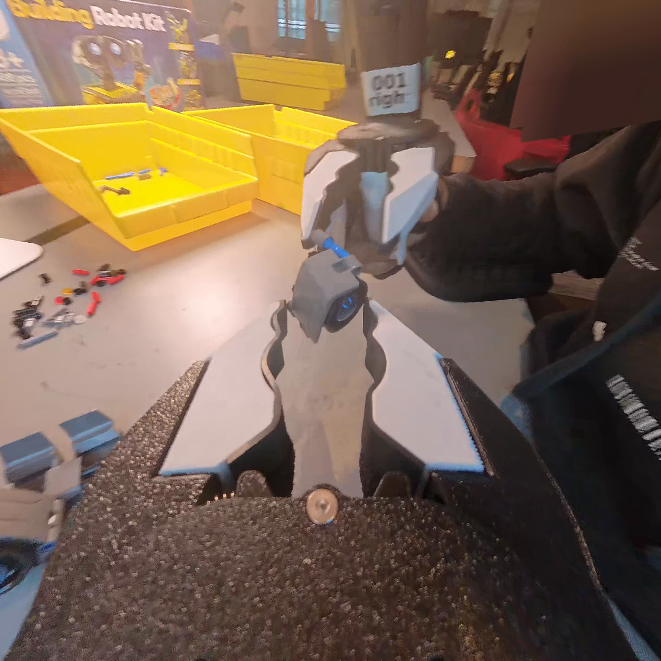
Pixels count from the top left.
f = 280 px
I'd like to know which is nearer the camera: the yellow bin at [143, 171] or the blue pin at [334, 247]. blue pin
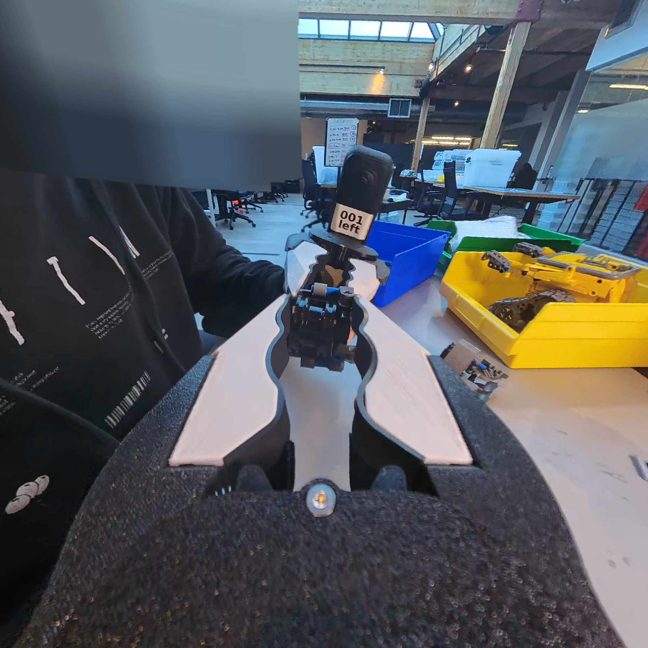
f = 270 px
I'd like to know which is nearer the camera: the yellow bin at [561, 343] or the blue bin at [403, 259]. yellow bin
